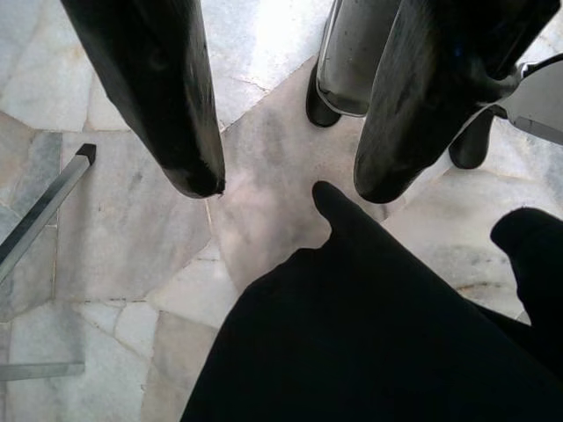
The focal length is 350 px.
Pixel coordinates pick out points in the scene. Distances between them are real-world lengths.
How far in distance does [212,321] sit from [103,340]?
22.2 cm

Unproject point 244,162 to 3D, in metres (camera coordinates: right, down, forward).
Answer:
(-0.067, -0.100, 0.631)

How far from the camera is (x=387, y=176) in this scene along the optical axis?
0.085 meters

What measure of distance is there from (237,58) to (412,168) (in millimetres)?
594

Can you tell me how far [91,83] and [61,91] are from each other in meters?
0.057

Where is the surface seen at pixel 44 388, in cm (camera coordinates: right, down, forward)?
(-48.3, 34.5, 70.6)

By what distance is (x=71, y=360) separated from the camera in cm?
69.8

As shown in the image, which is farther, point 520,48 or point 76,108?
point 76,108

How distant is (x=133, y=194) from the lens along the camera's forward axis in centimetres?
64.2

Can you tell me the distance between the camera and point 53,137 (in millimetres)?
620

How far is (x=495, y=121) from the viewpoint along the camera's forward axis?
0.619 metres

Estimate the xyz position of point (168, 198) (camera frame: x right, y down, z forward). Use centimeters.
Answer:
(-20.9, -3.6, 64.4)

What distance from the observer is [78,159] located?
60.5cm

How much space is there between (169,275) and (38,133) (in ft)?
1.130

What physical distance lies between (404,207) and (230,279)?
1.150 feet

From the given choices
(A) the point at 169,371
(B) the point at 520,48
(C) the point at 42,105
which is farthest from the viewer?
(A) the point at 169,371

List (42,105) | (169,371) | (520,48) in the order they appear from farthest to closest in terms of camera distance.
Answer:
1. (169,371)
2. (42,105)
3. (520,48)

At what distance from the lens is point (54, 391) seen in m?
0.707

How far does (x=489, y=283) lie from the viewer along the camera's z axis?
67.0 cm

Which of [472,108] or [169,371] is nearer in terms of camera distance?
[472,108]

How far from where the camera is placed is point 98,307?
2.227 ft

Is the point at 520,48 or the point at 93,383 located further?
the point at 93,383

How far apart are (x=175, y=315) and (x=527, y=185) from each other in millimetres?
704
